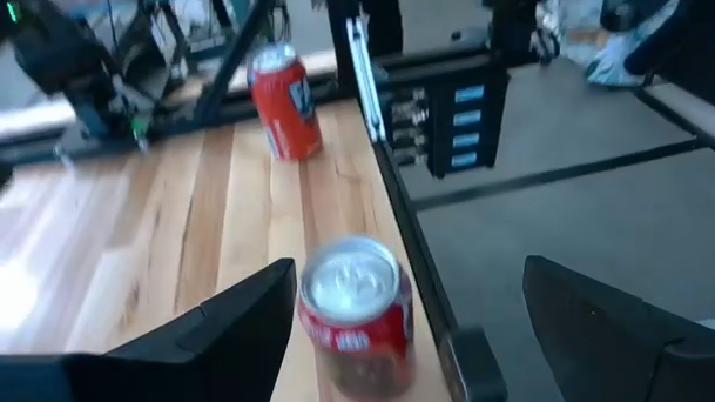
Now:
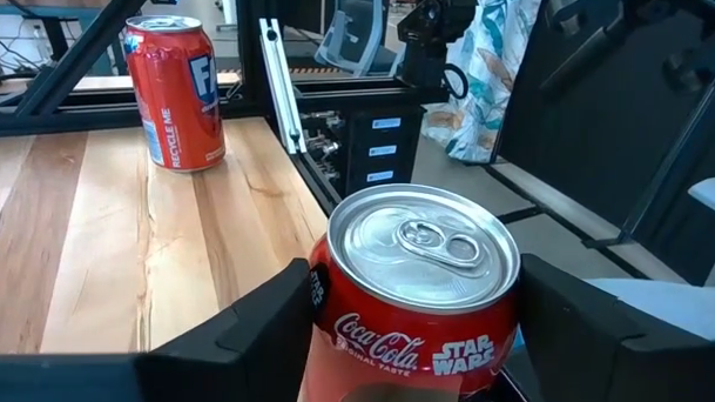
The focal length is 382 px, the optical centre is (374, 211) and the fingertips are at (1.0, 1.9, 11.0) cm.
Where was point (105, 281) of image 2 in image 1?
[245, 245]
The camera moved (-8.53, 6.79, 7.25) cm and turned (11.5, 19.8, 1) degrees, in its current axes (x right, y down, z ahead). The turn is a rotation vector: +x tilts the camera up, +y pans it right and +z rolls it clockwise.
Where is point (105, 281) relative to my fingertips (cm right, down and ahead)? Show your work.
Match in image 1: (245, 245)
Lens distortion: small
With the camera's turn undone = (245, 245) rotated by (-11.5, -19.8, -1) degrees = (61, 346)
Parallax in y = 346 - 281 = 65 px
Pixels from centre = 346 - 211 = 135 px
Depth = (focal length × move down - pixels from centre × move ahead) / parallax = (382 × 6.79 - 135 × 7.25) / 65 = (2593.78 - 978.75) / 65 = 1615.03 / 65 = 24.8 cm
Right of the camera ≈ -17.8 cm
Down from the camera ≈ 4.6 cm
From the fingertips = (right, down, depth) - fingertips = (-17.8, 4.6, 24.8) - (1.0, 1.9, 11.0) = (-18.8, 2.7, 13.8) cm
Would the fingertips close on that exact spot? no
